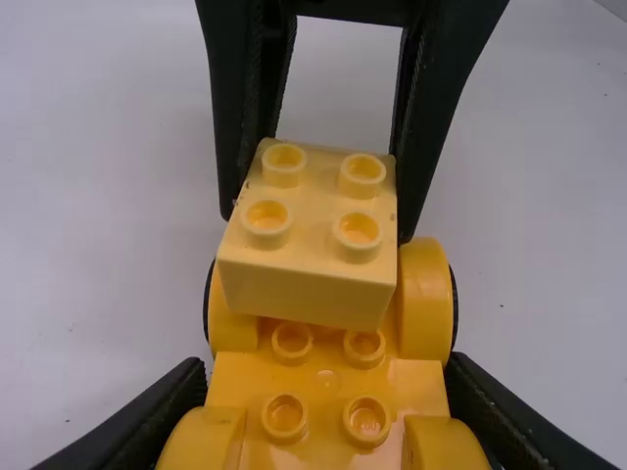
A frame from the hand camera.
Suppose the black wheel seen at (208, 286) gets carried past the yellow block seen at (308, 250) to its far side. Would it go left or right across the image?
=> right
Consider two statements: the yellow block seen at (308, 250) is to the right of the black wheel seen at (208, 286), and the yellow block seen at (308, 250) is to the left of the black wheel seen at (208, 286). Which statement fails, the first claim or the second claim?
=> the second claim
